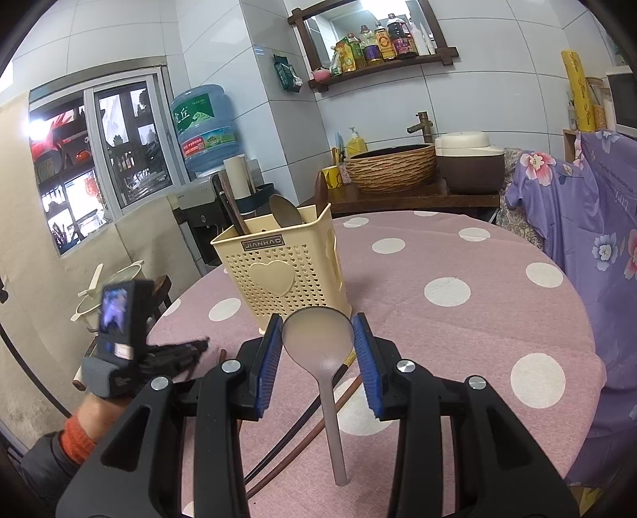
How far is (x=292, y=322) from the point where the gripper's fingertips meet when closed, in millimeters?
15

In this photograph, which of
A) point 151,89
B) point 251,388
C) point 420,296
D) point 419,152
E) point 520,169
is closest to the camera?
point 251,388

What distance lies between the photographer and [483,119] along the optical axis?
2.593 ft

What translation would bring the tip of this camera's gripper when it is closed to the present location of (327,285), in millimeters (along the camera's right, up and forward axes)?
(9, 6, 140)

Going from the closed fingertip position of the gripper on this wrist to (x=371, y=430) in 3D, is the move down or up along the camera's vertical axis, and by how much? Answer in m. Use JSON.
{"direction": "down", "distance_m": 0.118}

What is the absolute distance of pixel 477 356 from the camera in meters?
0.205

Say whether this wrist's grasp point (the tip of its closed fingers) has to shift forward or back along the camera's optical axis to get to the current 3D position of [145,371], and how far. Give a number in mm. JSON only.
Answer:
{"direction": "forward", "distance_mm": 29}

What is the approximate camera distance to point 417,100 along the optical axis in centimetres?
90.4

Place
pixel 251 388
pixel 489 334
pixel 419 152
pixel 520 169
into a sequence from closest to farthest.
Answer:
pixel 251 388
pixel 489 334
pixel 520 169
pixel 419 152

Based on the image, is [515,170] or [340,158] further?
[340,158]

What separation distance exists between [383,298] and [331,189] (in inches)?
34.61

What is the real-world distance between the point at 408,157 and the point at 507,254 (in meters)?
0.512

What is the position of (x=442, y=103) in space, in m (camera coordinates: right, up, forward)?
(0.573, 0.712, 0.853)

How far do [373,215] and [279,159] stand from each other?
0.539 metres

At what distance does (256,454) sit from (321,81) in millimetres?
1338

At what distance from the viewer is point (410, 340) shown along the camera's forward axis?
25.9 centimetres

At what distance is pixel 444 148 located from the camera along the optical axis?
1.975ft

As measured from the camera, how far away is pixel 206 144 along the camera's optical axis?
0.853 metres

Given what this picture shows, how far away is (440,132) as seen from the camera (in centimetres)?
93.4

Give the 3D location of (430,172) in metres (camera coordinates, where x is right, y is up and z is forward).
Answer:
(0.409, 0.311, 0.785)

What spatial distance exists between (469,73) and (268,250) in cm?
118.8

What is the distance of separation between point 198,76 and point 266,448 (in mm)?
1488

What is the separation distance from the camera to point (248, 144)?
1013 millimetres

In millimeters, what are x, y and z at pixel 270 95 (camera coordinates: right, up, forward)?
(-199, 685, 859)

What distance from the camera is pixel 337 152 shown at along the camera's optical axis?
3.854 feet

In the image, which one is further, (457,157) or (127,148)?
(127,148)

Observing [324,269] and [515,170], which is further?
[515,170]
